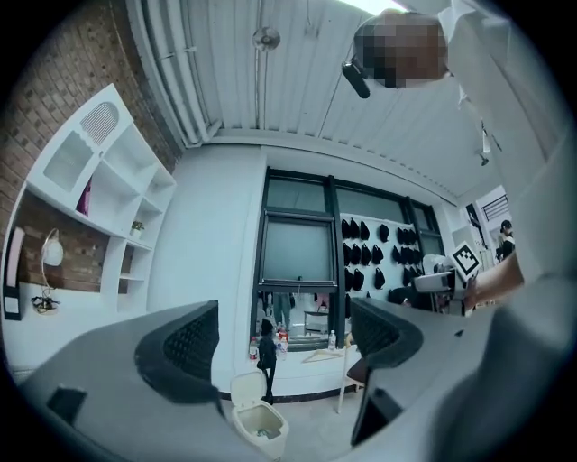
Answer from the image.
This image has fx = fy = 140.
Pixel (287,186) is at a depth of 1.9 m.
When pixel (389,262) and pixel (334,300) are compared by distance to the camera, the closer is pixel (334,300).
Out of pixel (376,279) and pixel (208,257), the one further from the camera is pixel (376,279).
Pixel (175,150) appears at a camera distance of 1.3 m.
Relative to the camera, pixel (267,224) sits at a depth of 1.6 m.
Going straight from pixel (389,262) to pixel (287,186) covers 1.8 m.
